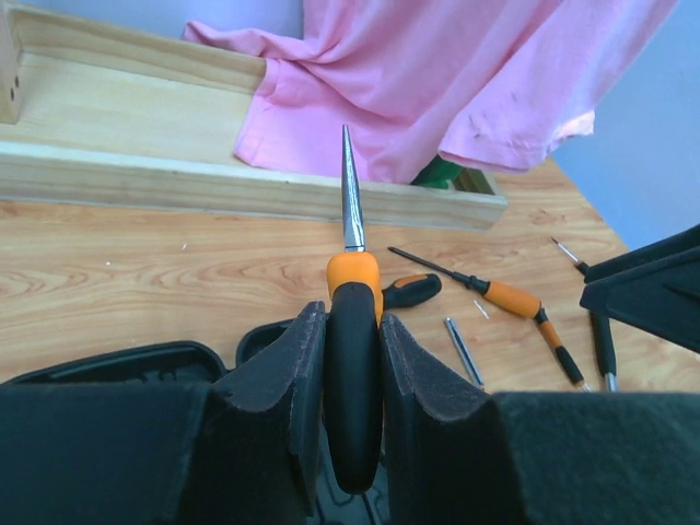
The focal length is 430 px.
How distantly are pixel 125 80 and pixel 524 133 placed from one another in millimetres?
457

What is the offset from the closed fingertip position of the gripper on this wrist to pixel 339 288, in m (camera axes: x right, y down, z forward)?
(-0.005, -0.011, 0.007)

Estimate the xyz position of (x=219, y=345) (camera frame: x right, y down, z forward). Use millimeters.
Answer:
(-112, 64, 349)

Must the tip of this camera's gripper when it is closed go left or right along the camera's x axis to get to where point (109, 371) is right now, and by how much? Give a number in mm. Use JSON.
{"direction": "left", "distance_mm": 166}

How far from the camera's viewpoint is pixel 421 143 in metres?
0.45

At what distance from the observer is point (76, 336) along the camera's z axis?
0.31m

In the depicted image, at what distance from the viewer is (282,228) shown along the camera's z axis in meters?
0.45

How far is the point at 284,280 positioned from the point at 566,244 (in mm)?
447

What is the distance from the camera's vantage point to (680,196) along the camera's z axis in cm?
67.3

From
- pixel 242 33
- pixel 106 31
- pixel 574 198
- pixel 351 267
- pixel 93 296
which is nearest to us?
pixel 351 267

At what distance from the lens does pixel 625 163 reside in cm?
74.1

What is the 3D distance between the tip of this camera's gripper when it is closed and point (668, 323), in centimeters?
15.2

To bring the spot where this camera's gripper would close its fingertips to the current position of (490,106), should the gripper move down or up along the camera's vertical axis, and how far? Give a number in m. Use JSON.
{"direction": "up", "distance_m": 0.145}

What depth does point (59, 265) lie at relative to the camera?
0.34 metres

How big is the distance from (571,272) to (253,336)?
0.47 m

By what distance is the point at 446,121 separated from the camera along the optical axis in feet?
1.36

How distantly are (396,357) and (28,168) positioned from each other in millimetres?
380

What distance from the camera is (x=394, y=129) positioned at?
533 millimetres

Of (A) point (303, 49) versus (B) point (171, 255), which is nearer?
(B) point (171, 255)

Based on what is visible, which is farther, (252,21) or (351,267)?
(252,21)

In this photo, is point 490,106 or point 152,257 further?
point 152,257

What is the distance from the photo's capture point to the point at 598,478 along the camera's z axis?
30 millimetres

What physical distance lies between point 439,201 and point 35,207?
401 millimetres

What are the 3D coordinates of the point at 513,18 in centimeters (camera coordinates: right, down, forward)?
(12.5, -19.9, 33.8)

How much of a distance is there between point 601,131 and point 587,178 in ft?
0.28

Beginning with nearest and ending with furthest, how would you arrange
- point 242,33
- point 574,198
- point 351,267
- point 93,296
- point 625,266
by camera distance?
point 351,267 → point 625,266 → point 93,296 → point 242,33 → point 574,198

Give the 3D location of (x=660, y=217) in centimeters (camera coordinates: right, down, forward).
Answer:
(50.3, -8.2, 70.0)
